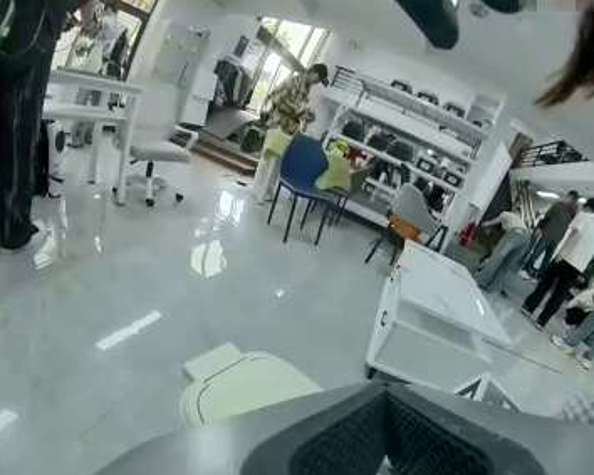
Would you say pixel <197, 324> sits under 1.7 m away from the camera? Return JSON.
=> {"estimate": true}
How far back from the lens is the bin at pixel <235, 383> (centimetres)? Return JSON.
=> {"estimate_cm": 39.8}
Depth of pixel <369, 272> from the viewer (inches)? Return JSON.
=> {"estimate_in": 77.4}
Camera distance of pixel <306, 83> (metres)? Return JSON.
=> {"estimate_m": 2.508}
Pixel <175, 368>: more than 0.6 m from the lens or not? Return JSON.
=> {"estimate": true}
